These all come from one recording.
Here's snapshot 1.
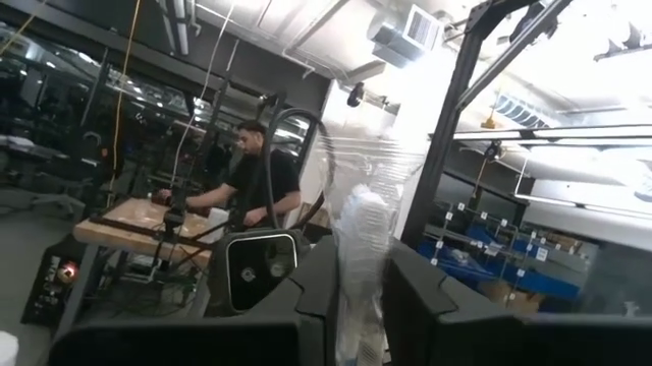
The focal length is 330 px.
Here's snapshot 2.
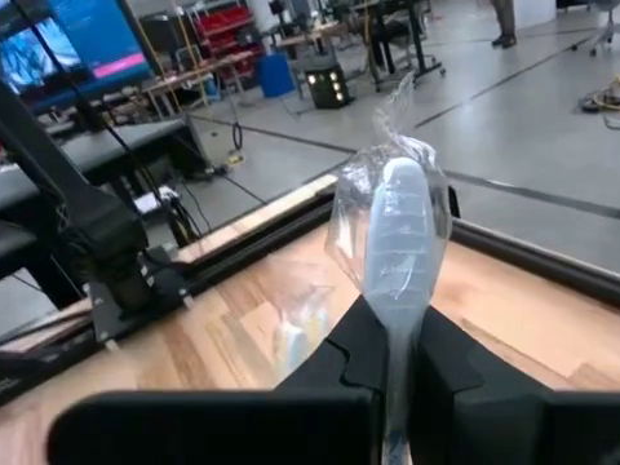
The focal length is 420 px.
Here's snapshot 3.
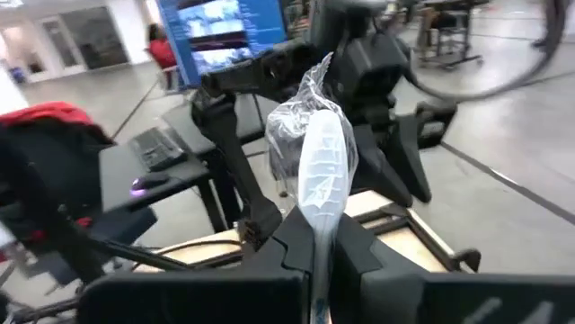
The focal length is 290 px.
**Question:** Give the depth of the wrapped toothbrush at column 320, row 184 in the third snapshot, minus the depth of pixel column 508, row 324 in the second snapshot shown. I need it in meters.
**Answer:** -0.30

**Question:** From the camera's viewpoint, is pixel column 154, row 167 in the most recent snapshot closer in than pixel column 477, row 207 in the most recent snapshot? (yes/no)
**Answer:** Yes.

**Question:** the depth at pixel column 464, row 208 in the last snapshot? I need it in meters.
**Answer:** 1.98

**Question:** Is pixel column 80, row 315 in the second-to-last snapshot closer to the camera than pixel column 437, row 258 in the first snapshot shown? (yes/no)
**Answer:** Yes.

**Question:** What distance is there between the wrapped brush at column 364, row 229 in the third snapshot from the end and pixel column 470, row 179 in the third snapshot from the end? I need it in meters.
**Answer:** 5.97

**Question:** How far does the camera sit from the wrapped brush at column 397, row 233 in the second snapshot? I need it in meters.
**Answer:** 0.08

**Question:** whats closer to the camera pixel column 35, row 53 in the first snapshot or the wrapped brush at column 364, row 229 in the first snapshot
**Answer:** wrapped brush at column 364, row 229 in the first snapshot

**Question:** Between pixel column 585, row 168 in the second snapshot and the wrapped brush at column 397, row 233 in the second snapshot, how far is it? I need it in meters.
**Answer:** 2.64

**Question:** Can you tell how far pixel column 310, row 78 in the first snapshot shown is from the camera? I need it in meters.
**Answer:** 5.08

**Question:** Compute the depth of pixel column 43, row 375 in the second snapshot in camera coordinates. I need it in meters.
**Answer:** 0.55

